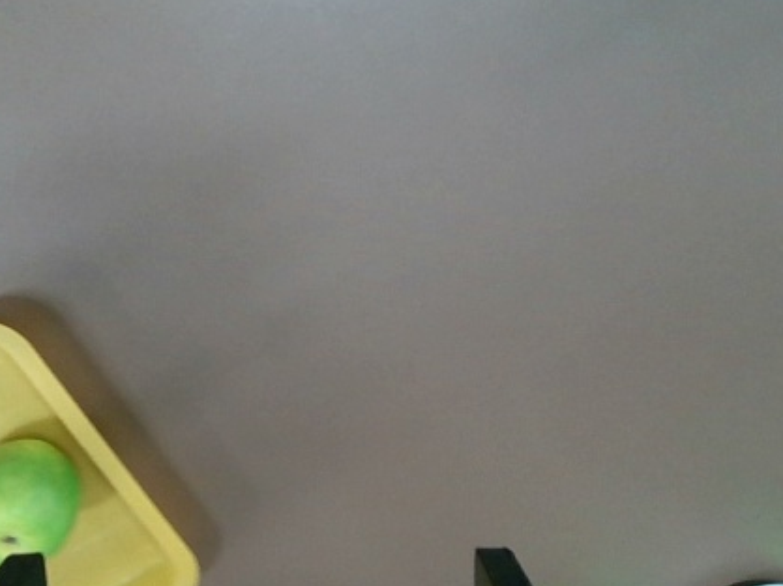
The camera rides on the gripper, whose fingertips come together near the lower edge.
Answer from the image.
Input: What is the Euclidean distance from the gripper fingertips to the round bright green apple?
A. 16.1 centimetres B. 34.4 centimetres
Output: B
